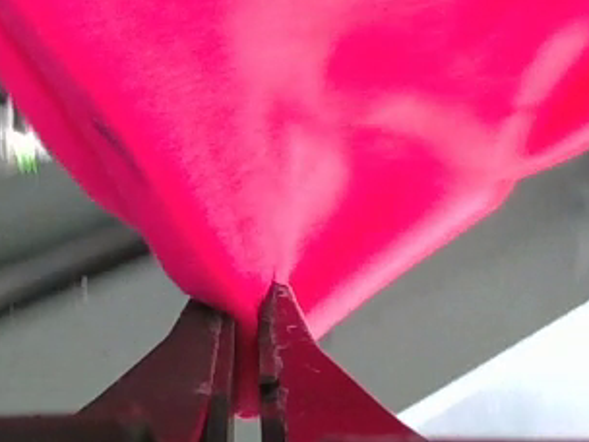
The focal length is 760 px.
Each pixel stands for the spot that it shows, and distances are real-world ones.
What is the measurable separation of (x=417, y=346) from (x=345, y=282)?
14.8 cm

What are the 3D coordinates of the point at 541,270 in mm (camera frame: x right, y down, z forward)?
(104, 21, 325)

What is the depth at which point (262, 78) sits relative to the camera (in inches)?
6.32

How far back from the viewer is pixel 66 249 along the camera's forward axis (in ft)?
0.662

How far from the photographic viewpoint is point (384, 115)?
0.178m

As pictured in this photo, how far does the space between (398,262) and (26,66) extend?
0.295 feet

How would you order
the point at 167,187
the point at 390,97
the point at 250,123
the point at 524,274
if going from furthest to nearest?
the point at 524,274
the point at 390,97
the point at 250,123
the point at 167,187

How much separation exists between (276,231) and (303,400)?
0.209 feet

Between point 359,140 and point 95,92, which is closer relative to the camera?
point 95,92

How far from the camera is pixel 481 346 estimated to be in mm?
325

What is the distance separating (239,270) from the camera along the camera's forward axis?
131 mm

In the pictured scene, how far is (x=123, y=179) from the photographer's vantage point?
0.439ft

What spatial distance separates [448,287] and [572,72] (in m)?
0.125

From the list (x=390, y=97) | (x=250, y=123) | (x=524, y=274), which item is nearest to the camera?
(x=250, y=123)

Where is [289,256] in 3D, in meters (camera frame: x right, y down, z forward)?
(-0.001, 0.007, 0.149)

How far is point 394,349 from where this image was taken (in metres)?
0.293

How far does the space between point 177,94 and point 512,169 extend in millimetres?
89

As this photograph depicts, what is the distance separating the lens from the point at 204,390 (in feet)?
0.296

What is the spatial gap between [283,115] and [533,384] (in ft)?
0.844

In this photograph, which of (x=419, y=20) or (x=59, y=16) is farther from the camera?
(x=419, y=20)

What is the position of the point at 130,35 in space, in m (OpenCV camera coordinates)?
(-0.032, -0.036, 0.145)

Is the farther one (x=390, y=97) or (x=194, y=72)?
(x=390, y=97)

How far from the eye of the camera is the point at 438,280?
0.953ft
